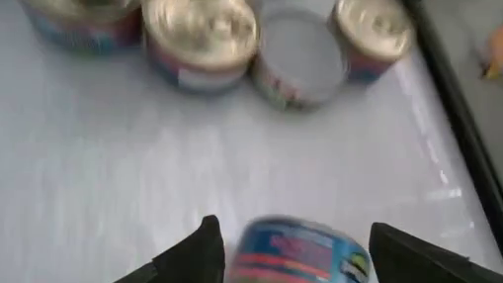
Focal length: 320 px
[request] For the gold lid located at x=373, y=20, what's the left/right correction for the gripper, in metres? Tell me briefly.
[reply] Roughly 0.085 metres to the right.
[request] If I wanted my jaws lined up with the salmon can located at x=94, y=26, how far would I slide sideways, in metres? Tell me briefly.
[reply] 0.130 metres to the left, roughly.
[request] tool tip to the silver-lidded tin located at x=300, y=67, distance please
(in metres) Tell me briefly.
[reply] Around 0.189 metres to the silver-lidded tin located at x=300, y=67.
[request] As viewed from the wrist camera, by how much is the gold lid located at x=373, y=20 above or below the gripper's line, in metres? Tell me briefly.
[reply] Should be 0.091 metres up.
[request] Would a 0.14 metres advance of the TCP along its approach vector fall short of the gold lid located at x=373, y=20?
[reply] Yes.
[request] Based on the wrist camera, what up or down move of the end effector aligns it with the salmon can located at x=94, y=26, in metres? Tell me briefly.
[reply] Jog 0.077 metres up.
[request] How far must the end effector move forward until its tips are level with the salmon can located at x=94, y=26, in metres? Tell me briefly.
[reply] Looks like 0.137 metres.
